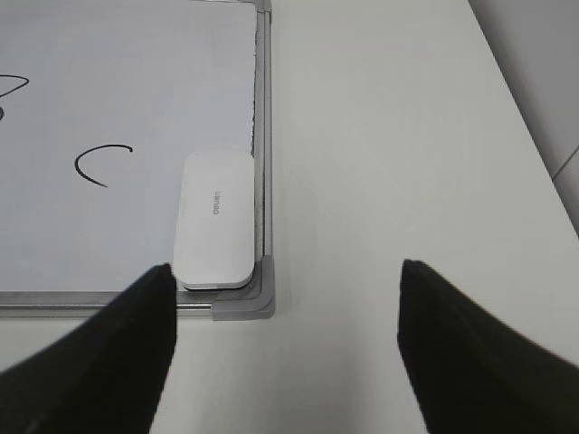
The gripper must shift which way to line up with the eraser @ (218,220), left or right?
left

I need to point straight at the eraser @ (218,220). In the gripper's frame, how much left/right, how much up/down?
5.1 cm to the left, 8.6 cm down

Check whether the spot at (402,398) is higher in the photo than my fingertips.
no

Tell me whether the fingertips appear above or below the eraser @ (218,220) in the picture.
below

